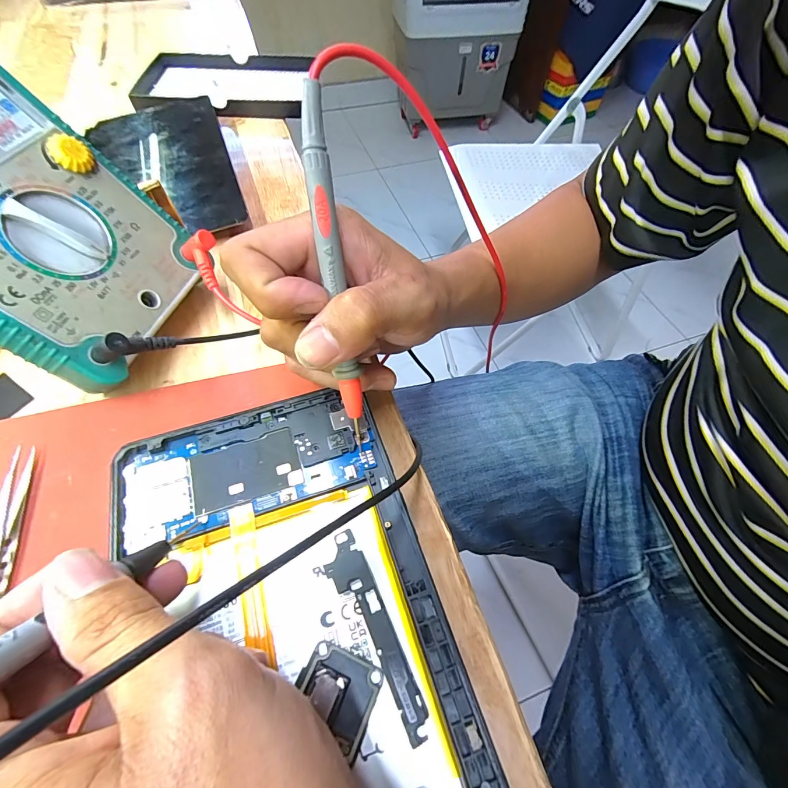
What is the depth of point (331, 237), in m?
0.158
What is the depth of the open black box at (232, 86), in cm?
40.7
